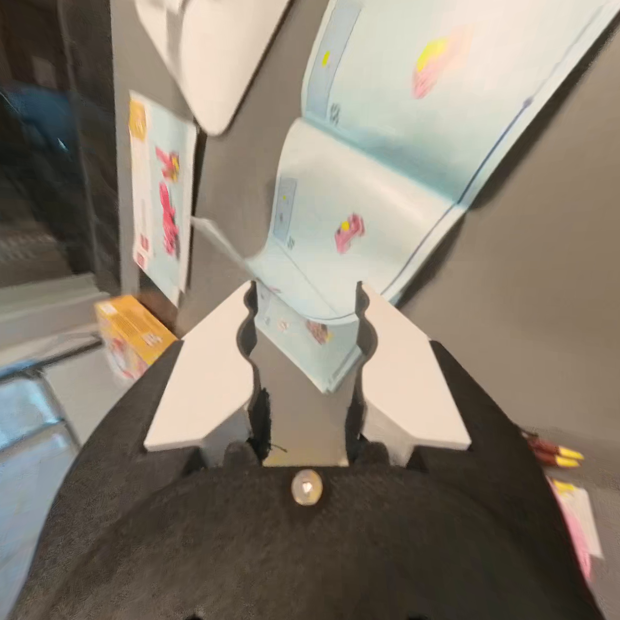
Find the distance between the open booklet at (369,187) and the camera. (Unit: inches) 6.0 in
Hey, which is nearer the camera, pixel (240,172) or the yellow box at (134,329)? pixel (240,172)
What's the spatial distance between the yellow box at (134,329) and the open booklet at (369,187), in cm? 42.8 cm
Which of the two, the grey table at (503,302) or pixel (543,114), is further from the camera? the grey table at (503,302)
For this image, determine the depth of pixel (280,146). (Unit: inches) 7.9 in
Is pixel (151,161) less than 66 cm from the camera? yes
